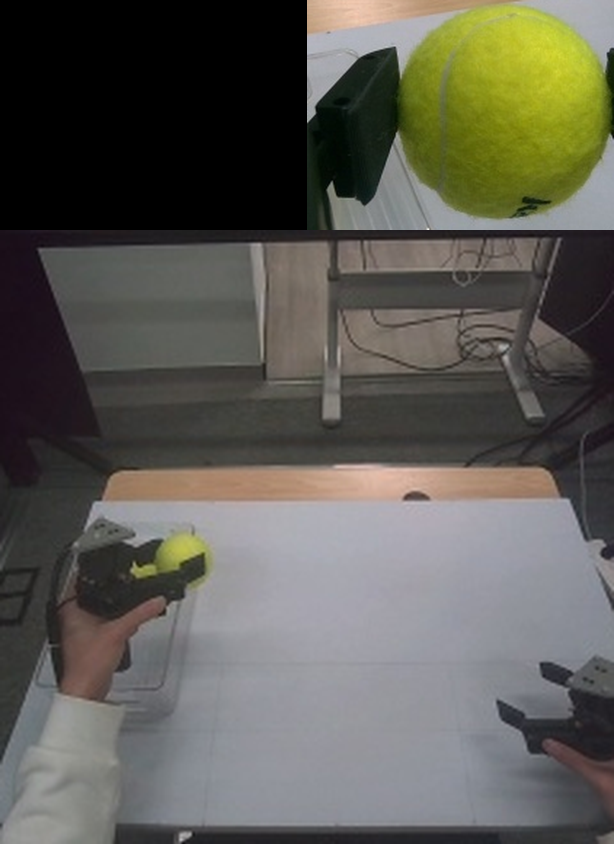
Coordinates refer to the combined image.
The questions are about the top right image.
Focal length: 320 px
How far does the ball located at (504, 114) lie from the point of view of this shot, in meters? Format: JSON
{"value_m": 0.080}
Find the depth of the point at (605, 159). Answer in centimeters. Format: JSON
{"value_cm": 29.1}
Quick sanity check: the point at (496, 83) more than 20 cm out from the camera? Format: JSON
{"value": false}
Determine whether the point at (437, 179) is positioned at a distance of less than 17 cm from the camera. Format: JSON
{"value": true}
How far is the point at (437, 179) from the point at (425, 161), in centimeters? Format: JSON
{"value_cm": 0.7}
